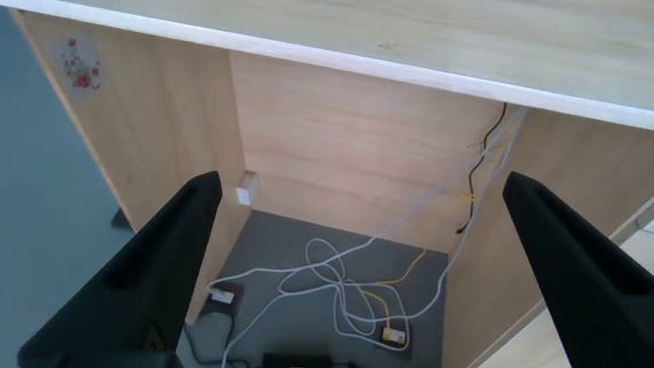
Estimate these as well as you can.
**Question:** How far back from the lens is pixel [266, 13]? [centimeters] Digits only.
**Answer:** 37.9

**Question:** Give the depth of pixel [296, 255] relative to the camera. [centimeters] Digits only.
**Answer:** 126.0

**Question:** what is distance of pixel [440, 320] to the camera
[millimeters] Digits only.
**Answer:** 1138

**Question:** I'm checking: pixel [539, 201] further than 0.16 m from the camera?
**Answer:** no

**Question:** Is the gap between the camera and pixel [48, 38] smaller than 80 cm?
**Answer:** yes

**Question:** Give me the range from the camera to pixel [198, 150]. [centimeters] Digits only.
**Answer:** 87.9

